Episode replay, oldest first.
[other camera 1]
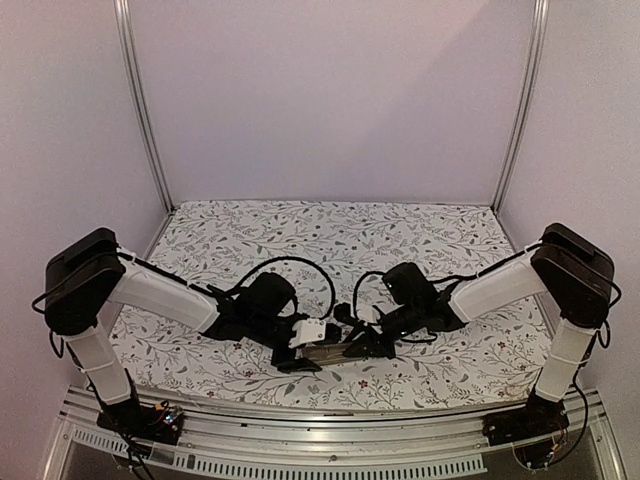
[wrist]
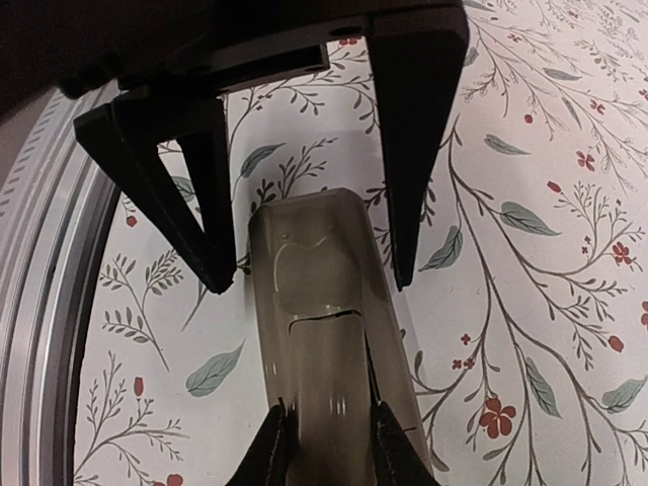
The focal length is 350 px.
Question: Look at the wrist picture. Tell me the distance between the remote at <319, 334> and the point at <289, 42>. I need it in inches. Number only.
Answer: 3.2

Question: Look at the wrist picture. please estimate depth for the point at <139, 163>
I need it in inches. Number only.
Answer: 3.4

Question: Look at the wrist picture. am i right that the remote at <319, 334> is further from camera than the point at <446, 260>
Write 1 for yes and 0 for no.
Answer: 0

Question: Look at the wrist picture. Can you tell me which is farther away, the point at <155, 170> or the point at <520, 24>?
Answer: point at <520, 24>

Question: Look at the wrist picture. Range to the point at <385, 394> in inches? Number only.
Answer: 3.8

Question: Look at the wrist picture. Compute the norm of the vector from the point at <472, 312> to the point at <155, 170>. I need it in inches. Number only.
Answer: 4.9

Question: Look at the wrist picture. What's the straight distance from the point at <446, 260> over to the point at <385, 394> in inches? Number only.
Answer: 2.6

